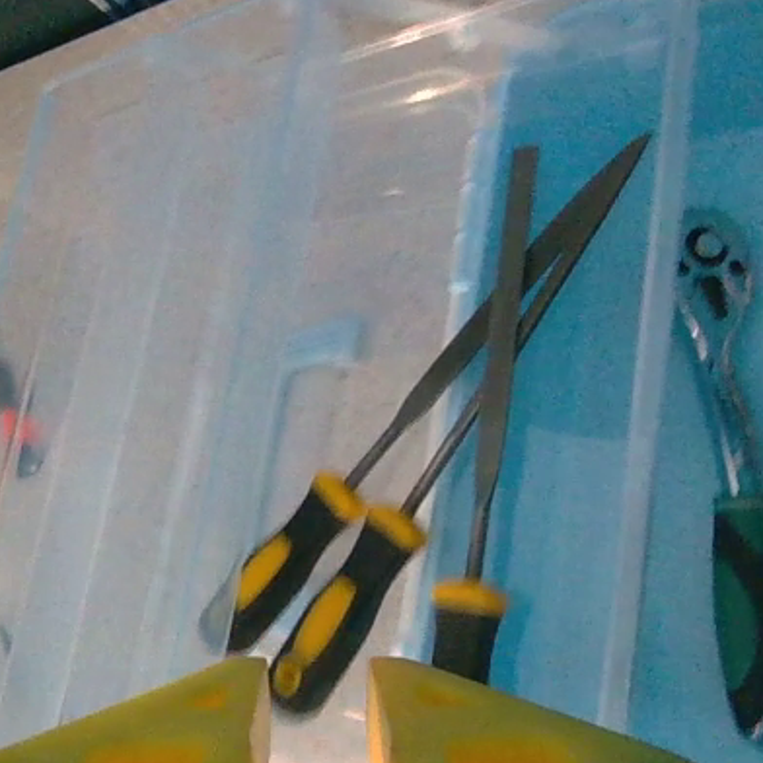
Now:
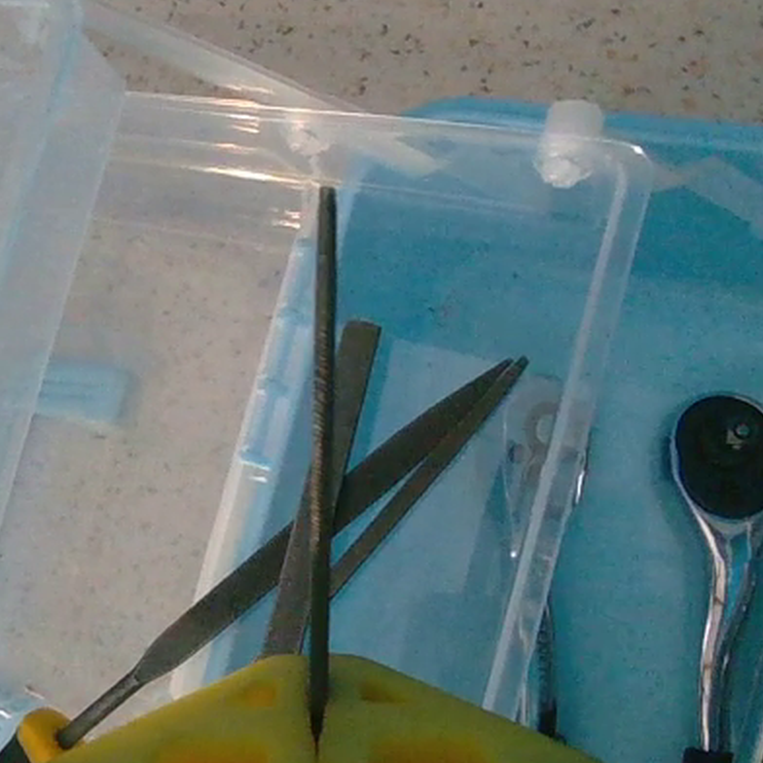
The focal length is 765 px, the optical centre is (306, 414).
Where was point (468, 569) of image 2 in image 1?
[664, 392]
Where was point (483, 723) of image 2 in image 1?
on the gripper
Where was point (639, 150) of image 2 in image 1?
out of view
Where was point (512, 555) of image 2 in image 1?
[701, 369]
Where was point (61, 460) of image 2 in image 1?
[315, 400]
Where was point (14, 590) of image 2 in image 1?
[289, 507]
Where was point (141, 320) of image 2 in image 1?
[365, 282]
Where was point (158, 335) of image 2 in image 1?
[380, 289]
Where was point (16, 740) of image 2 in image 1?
[314, 489]
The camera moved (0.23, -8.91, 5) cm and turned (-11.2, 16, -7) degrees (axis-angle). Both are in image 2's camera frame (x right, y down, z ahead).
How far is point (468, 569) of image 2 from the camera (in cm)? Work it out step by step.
Match in image 1: (664, 392)
Lens distortion: small
Corrected for the turn = (664, 392) rotated by (11.2, -16, 7) degrees = (441, 276)
Shift in y = 276 - 569 = -293 px
Pixels from centre = 276 - 414 = -138 px
Depth = (focal length × move down - pixels from centre × move ahead) / shift = (765 × (-8.91) - (-138) × 5) / (-293) = (-6816.15 - (-690)) / (-293) = -6126.15 / (-293) = 20.9 cm
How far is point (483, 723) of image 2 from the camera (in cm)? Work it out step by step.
Match in image 1: it moves with the camera, so can't triangulate
Depth by eye ≈ 7.2 cm
